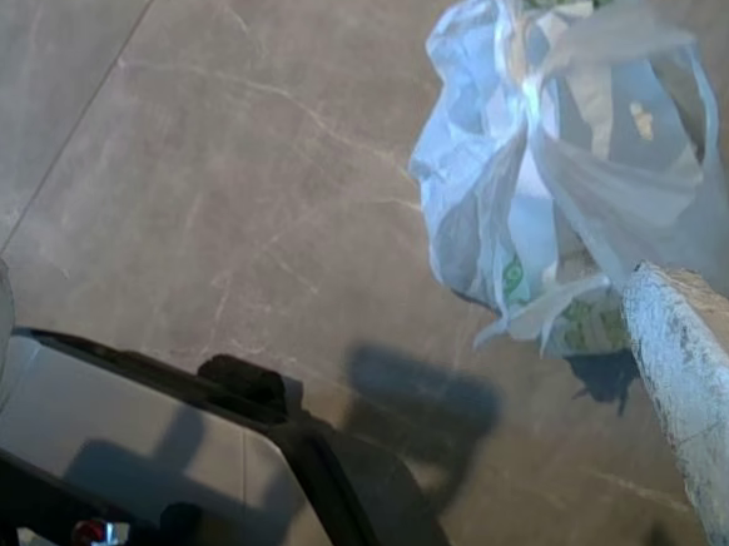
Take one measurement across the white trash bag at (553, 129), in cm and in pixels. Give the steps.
Physical span ≈ 19.4 cm
Edges: (411, 167), (710, 89)
Apparent span = √((710 − 411)² + (167 − 89)²) = 309 px
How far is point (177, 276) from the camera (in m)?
0.891
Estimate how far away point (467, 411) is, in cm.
75.9
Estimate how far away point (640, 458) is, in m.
0.696
